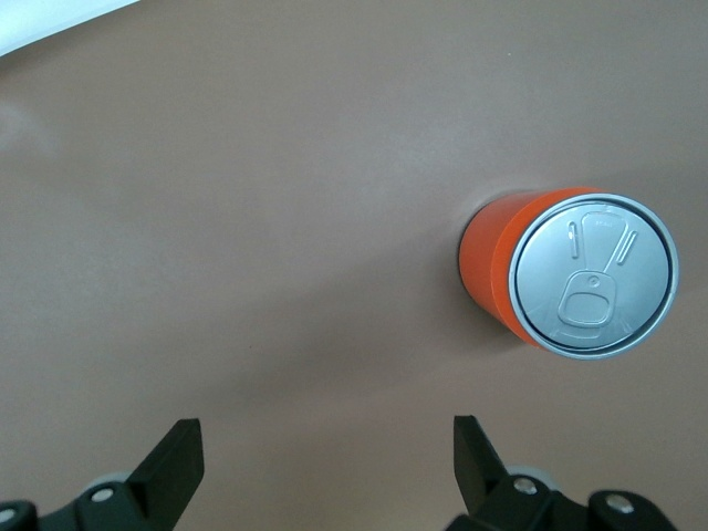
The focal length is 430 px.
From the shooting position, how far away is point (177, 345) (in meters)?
0.658

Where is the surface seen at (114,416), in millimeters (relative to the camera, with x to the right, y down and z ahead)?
(-387, 238, 677)

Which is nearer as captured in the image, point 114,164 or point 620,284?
point 620,284

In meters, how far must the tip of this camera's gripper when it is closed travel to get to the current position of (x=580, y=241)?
0.346

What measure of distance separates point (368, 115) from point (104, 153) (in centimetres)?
39.1

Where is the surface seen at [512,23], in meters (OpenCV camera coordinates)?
(0.212, -0.331, 0.576)

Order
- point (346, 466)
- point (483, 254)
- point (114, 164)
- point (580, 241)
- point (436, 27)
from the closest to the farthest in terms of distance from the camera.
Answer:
point (580, 241), point (483, 254), point (436, 27), point (114, 164), point (346, 466)

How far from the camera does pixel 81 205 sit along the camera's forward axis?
2.083ft

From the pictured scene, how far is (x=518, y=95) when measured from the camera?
588mm

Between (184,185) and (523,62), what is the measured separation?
0.509 metres

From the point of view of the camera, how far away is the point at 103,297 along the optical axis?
2.141 ft

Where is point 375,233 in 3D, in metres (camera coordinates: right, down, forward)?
(0.027, -0.048, 0.623)

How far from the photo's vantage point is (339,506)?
682 millimetres

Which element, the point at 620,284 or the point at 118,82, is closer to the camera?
the point at 620,284

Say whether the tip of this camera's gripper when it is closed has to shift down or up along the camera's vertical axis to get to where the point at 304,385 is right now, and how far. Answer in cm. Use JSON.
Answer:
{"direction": "down", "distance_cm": 12.2}

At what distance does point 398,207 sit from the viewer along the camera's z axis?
616mm

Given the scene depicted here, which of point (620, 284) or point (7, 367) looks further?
point (7, 367)

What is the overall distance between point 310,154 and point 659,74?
1.606 ft

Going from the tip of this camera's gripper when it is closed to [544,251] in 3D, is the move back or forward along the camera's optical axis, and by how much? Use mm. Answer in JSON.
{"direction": "forward", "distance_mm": 250}

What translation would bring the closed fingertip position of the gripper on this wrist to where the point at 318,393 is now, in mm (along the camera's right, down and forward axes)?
(-49, 134, 495)

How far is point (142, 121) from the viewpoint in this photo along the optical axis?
61.5 cm

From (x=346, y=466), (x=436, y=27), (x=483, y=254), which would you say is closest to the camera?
(x=483, y=254)

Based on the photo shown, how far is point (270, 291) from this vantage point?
0.640 meters

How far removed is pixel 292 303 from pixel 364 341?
0.122 metres

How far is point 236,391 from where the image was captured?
2.177 ft

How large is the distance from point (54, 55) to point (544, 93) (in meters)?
0.696

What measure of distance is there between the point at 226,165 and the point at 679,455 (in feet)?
2.648
